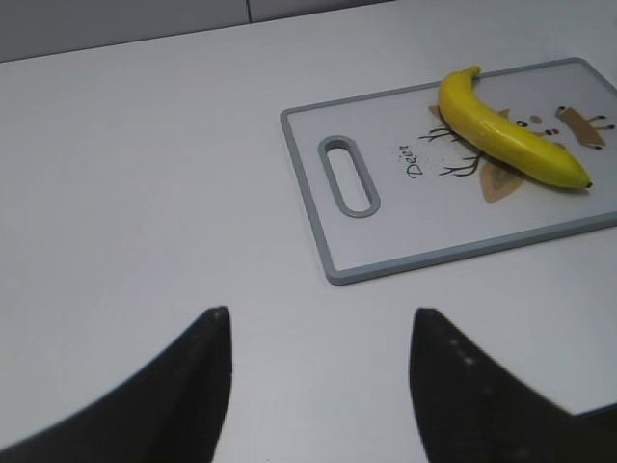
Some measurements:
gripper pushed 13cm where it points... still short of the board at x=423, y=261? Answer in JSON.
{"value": true}

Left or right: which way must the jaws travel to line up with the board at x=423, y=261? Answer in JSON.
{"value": "right"}

